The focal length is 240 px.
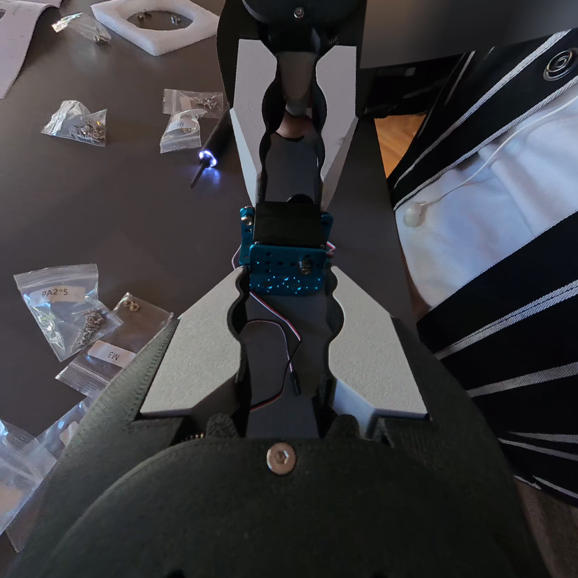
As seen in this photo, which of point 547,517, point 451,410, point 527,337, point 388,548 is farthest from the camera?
point 547,517

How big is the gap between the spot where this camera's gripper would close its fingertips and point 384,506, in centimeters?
12.3

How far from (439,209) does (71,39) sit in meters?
0.467

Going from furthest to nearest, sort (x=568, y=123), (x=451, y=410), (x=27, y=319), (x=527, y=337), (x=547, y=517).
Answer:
(x=547, y=517) → (x=27, y=319) → (x=527, y=337) → (x=568, y=123) → (x=451, y=410)

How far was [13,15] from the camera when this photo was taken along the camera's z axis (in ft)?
0.939

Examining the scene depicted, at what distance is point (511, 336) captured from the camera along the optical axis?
14.1 centimetres

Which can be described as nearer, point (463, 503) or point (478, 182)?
point (463, 503)

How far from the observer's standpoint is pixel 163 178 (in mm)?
222

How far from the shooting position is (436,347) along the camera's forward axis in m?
0.180

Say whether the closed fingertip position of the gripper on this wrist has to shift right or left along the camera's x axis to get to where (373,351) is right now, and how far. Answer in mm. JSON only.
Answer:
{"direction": "right", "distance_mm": 28}

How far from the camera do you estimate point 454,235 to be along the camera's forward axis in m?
0.165

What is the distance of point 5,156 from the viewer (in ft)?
0.697

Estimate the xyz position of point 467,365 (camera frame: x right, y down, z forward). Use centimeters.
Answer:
(12.4, 5.3, 16.9)

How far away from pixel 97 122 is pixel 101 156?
3.7 cm

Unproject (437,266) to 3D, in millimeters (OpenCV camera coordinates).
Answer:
(106, -16, 172)

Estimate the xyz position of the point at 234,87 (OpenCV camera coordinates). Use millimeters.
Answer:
(-33, -122, 147)

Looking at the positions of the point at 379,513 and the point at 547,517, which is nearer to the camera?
the point at 379,513

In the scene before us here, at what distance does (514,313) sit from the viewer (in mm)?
137

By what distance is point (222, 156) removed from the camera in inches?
9.52

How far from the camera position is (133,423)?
0.060m

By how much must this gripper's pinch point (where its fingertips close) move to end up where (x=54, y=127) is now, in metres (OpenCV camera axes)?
(-0.220, -0.138, 0.076)

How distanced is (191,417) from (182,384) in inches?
0.41

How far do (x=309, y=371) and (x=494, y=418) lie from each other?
0.135 meters

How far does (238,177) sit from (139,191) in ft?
0.287

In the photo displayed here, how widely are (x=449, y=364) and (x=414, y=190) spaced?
14.2 cm

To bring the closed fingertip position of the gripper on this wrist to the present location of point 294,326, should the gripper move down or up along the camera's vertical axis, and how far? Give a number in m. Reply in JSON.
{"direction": "down", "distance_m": 0.042}

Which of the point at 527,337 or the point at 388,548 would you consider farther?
the point at 527,337
